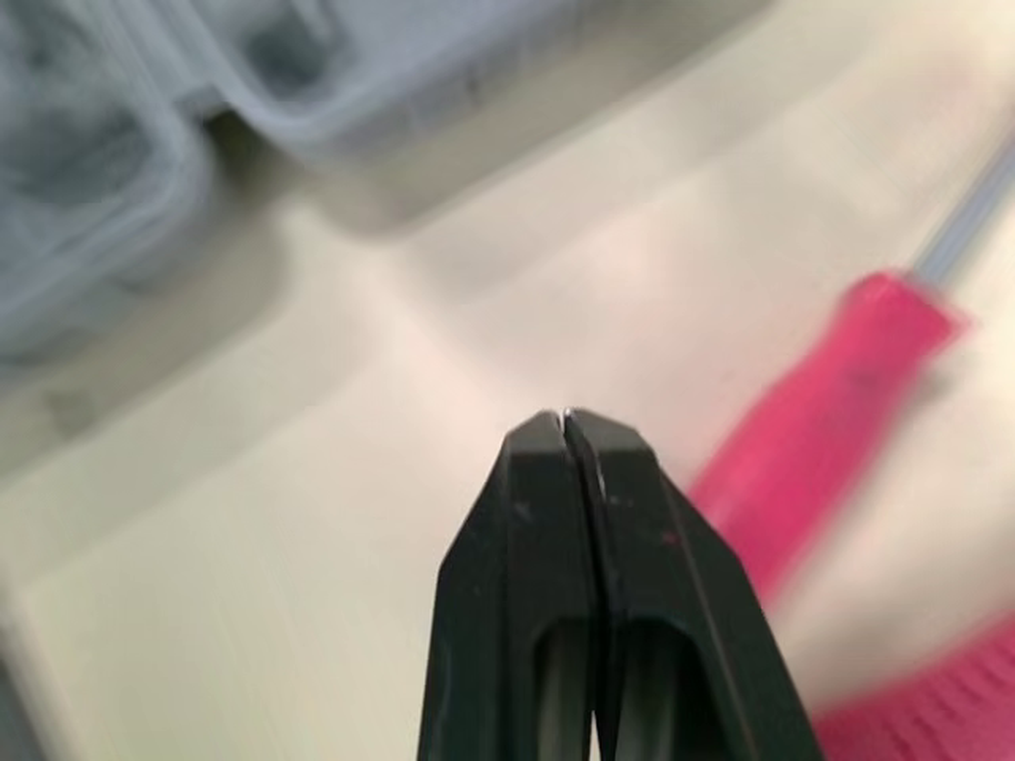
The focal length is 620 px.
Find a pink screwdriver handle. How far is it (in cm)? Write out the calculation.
Location: (769, 490)
Endpoints: (771, 391), (866, 463)
Span in pixels = √((866 − 771)² + (463 − 391)²) = 119 px
True span ≈ 1.9 cm
Depth = focal length × true span ÷ span in pixels = 620 × 1.9 ÷ 119 = 9.9 cm
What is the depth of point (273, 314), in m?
0.122
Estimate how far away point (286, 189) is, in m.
0.124
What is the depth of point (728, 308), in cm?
11.7
